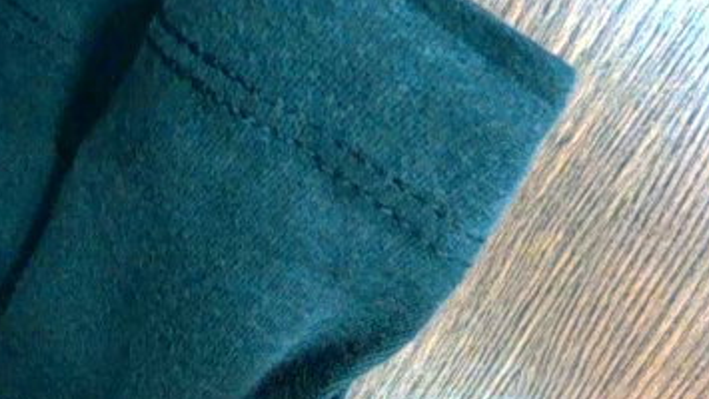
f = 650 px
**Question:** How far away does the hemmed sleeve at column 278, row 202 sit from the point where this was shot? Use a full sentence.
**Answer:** Looking through the camera, the hemmed sleeve at column 278, row 202 is about 0.100 metres away.

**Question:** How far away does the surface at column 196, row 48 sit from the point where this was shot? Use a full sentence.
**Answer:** Looking through the camera, the surface at column 196, row 48 is about 0.093 metres away.

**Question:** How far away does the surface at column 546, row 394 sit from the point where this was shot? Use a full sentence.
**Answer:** Looking through the camera, the surface at column 546, row 394 is about 0.124 metres away.

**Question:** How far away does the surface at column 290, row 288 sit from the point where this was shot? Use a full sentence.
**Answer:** Looking through the camera, the surface at column 290, row 288 is about 0.103 metres away.

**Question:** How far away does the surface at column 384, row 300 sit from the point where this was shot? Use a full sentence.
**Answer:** Looking through the camera, the surface at column 384, row 300 is about 0.107 metres away.

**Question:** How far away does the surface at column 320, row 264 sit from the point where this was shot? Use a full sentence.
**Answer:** Looking through the camera, the surface at column 320, row 264 is about 0.103 metres away.

